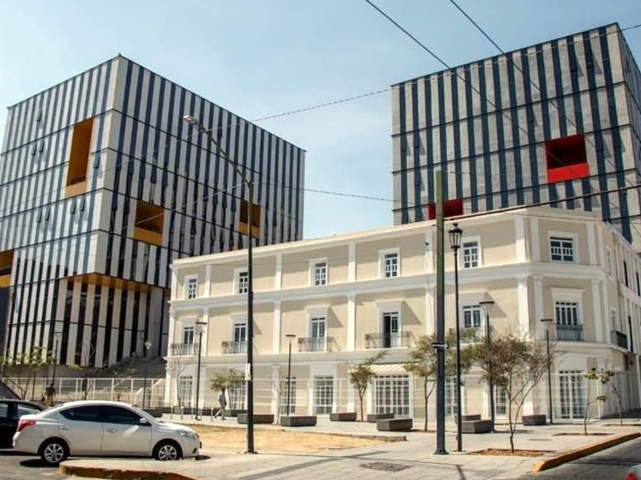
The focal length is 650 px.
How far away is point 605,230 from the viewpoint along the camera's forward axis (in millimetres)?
37104

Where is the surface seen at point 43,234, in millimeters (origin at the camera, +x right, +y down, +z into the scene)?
(-26139, -533, 61880)

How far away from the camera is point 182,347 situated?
1793 inches

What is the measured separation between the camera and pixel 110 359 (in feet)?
200

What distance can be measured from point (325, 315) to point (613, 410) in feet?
56.0

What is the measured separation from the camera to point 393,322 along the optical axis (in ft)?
126

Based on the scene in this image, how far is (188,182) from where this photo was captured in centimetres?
6583

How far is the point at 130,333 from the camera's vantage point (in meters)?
62.9

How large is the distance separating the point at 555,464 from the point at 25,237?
197 feet

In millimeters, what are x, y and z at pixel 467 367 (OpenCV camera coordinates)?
(6564, 5695, 29106)

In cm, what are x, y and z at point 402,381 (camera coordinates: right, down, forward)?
(464, 803, 3710)

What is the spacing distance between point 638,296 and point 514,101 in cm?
2232

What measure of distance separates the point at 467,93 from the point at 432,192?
9.94 m

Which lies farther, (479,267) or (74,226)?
(74,226)

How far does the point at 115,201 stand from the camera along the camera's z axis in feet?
194

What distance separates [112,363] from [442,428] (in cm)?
5072

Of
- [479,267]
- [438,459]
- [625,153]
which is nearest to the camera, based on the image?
[438,459]

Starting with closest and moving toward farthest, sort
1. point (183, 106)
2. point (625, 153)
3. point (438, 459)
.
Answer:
point (438, 459) → point (625, 153) → point (183, 106)

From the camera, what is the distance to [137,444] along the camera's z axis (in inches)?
562

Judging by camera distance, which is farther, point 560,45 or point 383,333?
point 560,45

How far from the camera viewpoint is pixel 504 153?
2327 inches

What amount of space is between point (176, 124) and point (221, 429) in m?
44.5

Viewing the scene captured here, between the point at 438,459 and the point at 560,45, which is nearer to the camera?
the point at 438,459
